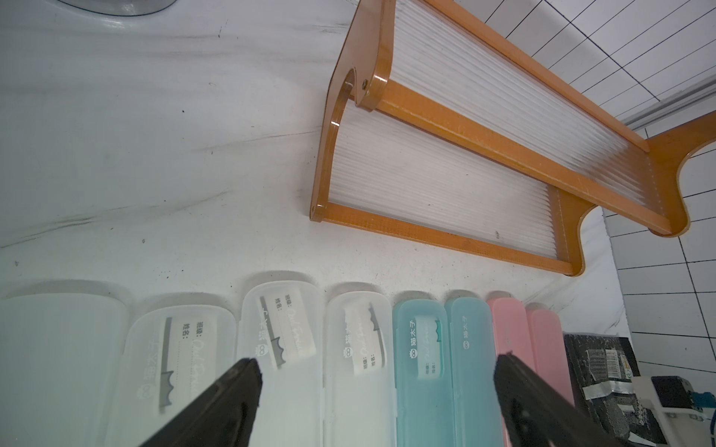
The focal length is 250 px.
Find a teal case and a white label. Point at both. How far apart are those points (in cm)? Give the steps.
Teal case: pixel (426, 422), depth ≈ 28.1 cm
White label: pixel (364, 337), depth ≈ 28.2 cm
Gap in the image plane ≈ 11.3 cm
Depth gap = 28.2 − 28.1 = 0.1 cm
Straight-line distance = √(gap in the image plane² + depth gap²) = √(11.3² + 0.1²) = 11.3 cm
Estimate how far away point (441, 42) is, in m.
0.227
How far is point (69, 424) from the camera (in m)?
0.176
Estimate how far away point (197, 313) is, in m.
0.222
